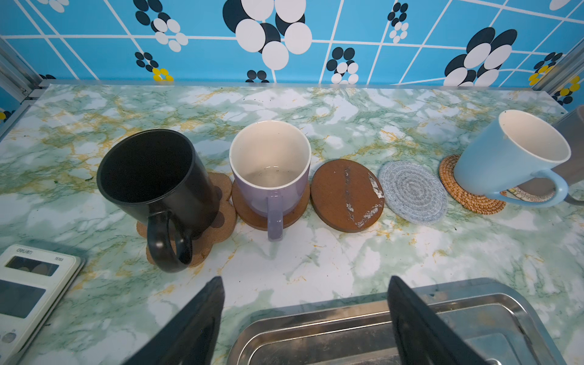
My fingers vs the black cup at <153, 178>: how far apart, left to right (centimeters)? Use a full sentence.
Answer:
Taken left-right from the claw, the black cup at <153, 178> is located 17.4 centimetres left.
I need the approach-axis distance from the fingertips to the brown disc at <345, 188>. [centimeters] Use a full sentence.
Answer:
Projected onto the approach axis, the distance from the fingertips to the brown disc at <345, 188> comes to 19.7 centimetres.
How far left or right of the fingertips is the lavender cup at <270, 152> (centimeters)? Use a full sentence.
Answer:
The left/right displacement of the lavender cup at <270, 152> relative to the tool tip is 4.2 centimetres left.
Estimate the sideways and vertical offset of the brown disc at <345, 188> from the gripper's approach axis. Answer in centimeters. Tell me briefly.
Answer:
Go 6.4 centimetres right and 7.1 centimetres down.
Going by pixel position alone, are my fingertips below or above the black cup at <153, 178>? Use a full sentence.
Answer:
In the frame, the fingertips are below the black cup at <153, 178>.
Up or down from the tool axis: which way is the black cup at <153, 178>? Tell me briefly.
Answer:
The gripper should go down.
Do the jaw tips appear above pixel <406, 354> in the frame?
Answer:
Yes.
